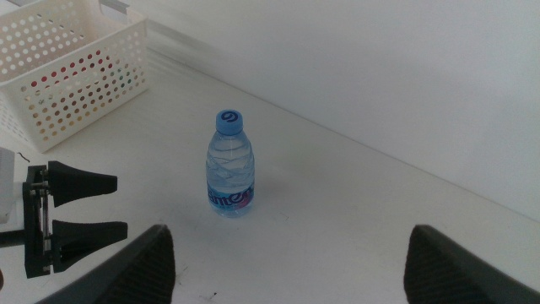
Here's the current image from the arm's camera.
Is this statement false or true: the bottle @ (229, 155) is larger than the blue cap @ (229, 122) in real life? true
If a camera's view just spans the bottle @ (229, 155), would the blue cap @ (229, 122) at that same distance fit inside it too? yes
